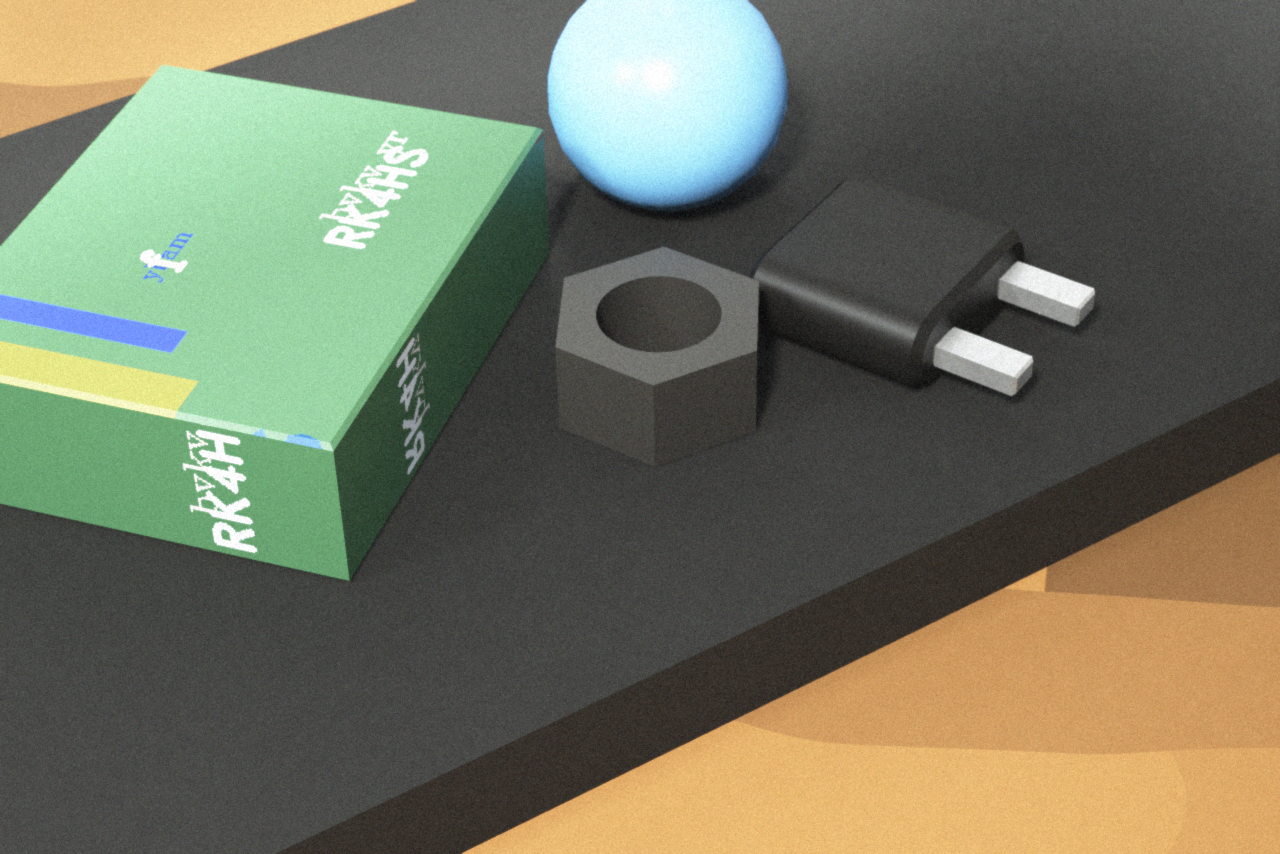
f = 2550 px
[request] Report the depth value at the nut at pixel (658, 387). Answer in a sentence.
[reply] The camera is 40 cm from the nut at pixel (658, 387).
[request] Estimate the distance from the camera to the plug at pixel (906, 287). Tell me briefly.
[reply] About 42 cm.
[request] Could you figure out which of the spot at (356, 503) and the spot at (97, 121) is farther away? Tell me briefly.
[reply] The spot at (97, 121), by depth.
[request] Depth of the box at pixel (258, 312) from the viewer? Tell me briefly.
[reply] Depth: 40 cm.
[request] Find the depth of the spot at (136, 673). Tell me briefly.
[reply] 38 cm or so.
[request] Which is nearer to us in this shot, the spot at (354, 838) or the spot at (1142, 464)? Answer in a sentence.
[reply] The spot at (354, 838) is in front.
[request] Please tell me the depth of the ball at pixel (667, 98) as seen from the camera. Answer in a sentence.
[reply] It's 43 cm away.
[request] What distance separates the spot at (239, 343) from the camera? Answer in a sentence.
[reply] The camera is 39 cm from the spot at (239, 343).
